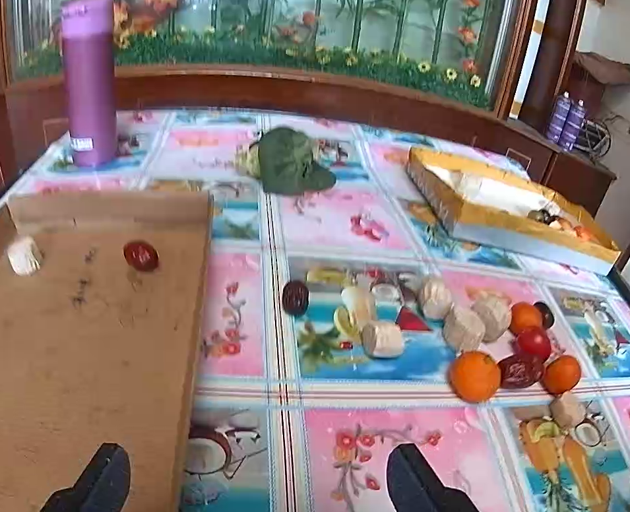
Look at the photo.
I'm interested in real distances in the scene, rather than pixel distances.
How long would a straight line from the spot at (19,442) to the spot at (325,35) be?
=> About 56.0 inches.
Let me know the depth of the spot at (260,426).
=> About 8.3 inches.
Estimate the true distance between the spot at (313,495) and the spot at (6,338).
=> About 9.0 inches.
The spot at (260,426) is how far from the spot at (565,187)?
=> About 65.4 inches.
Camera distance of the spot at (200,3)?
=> About 44.5 inches.
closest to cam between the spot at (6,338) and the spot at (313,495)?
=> The spot at (313,495).
